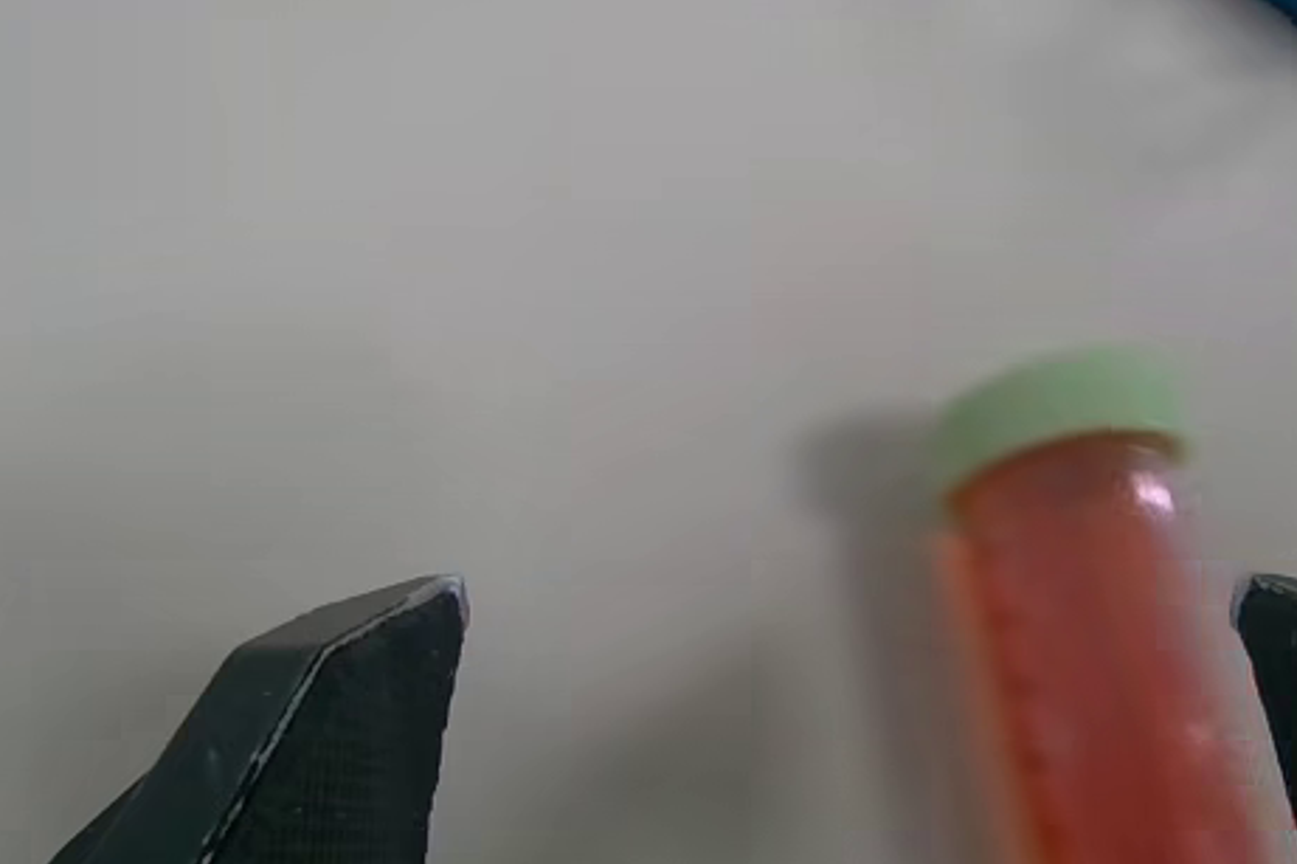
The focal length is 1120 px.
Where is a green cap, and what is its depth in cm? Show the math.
Location: (1109, 389)
Edge pixels: (935, 437), (1175, 391)
Apparent size = sqrt((1175 - 935)^2 + (437 - 391)^2) = 244 px
Real size ≈ 3.2 cm
Depth = focal length * real size / apparent size = 1120 * 3.2 / 244 = 14.7 cm
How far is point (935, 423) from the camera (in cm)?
16.9
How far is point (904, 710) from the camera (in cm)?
15.2
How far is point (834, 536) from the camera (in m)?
0.162
